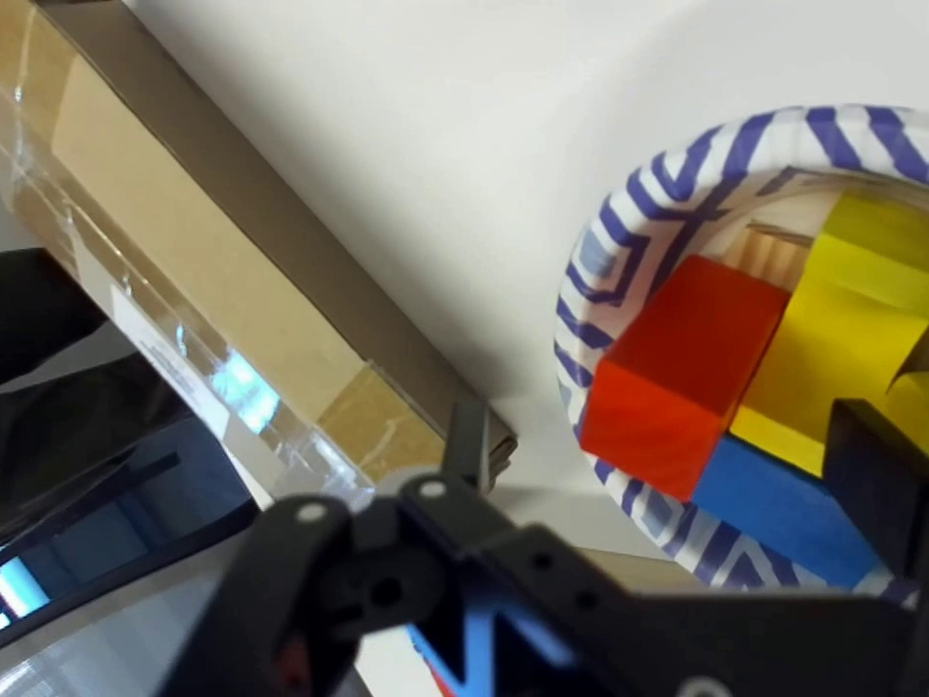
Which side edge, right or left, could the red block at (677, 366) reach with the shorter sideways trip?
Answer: Right
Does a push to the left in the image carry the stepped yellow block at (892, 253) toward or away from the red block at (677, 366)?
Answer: Toward
